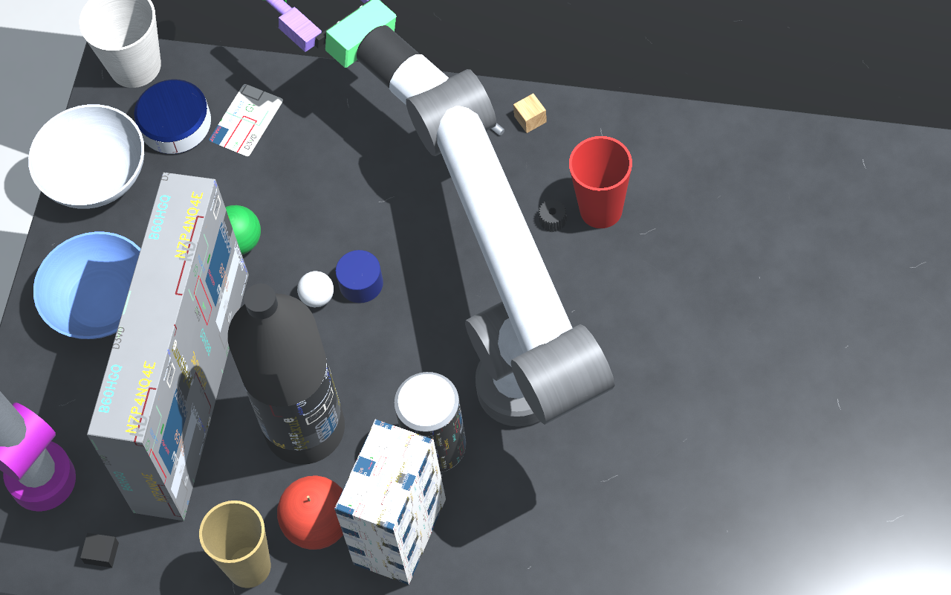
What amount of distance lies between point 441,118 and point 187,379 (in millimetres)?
387

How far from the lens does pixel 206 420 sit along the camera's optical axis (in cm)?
220.6

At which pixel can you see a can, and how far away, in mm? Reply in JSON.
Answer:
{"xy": [172, 116], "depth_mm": 2361}

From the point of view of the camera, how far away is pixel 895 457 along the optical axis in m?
2.157

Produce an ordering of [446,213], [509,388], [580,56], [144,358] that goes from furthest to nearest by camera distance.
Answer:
[580,56] → [446,213] → [509,388] → [144,358]

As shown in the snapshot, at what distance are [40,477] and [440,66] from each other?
0.806 m

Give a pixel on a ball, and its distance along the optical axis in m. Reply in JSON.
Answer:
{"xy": [315, 289], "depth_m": 2.246}

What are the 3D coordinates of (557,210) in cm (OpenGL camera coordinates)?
(9.2, 9.7, -229.1)

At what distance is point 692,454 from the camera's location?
2.172 metres

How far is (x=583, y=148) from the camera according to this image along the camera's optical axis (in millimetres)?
2239

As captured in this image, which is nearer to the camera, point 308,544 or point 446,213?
point 308,544

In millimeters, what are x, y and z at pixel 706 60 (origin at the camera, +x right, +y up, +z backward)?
(285, 291, -2525)

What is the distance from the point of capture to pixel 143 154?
7.643 feet

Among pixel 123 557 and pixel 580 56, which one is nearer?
pixel 123 557

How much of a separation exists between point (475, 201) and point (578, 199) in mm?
200

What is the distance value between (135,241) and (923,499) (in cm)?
91.7

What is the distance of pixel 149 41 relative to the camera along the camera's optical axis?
2353 mm

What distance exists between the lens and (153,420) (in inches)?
79.09

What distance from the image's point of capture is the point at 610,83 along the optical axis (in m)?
2.610
